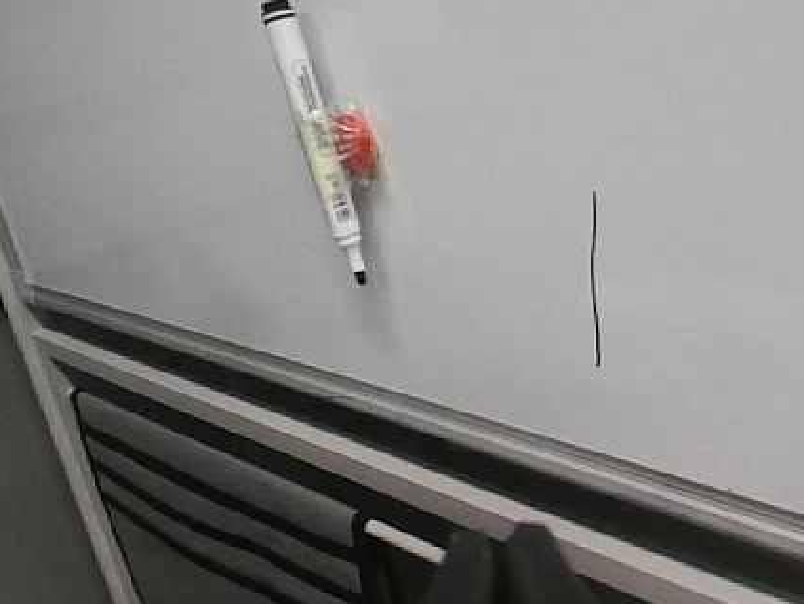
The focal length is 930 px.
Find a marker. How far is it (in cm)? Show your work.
Position in the image: (315, 126)
Edges: (274, 1), (362, 283)
Span in pixels = sqrt((362 - 274)^2 + (283 - 1)^2) = 295 px
Actual span: about 13.6 cm
Depth = focal length * actual span / span in pixels = 930 * 13.6 / 295 = 42.9 cm
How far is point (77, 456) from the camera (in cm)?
88.0
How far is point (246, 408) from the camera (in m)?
0.636
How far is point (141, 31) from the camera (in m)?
0.535
